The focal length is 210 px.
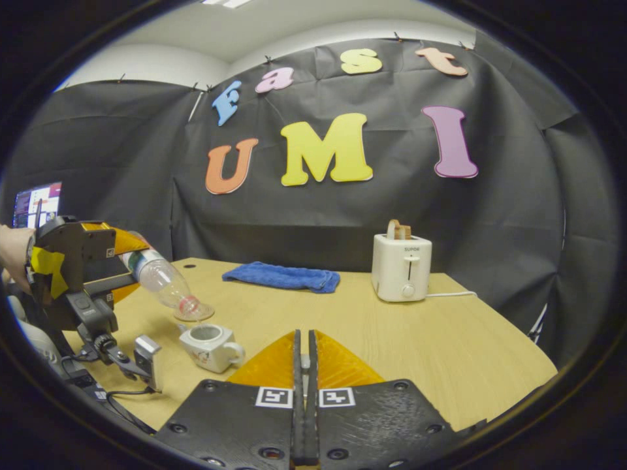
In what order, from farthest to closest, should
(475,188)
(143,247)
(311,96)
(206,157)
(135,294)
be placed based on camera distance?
(206,157)
(311,96)
(475,188)
(135,294)
(143,247)

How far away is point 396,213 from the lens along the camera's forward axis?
0.618m

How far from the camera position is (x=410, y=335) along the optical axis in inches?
11.43

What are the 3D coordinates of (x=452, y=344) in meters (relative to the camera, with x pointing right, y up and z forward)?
(0.229, -0.198, 0.234)

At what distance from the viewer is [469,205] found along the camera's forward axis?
1.651 feet

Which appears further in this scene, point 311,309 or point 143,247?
point 311,309

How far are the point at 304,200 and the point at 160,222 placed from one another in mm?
885

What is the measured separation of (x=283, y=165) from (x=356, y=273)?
1.801 ft

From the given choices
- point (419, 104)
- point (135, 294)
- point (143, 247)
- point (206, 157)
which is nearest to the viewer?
point (143, 247)

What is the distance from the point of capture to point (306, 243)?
75.0 centimetres

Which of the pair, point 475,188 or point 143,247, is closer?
point 143,247

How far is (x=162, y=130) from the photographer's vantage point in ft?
3.062

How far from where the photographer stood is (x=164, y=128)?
3.086ft

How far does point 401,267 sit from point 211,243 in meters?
0.851

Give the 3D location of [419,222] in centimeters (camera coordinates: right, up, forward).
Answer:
(33.4, 4.5, 59.4)

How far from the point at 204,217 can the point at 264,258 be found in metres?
0.410

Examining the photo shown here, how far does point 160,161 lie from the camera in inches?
37.32

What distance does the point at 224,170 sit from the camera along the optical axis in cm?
91.5

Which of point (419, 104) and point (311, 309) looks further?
point (419, 104)

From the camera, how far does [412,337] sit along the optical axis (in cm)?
28.4

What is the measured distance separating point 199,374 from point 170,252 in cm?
109.3

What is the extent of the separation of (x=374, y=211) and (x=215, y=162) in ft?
2.758

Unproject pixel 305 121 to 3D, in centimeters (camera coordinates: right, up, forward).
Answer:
(-2.7, 53.3, 74.2)
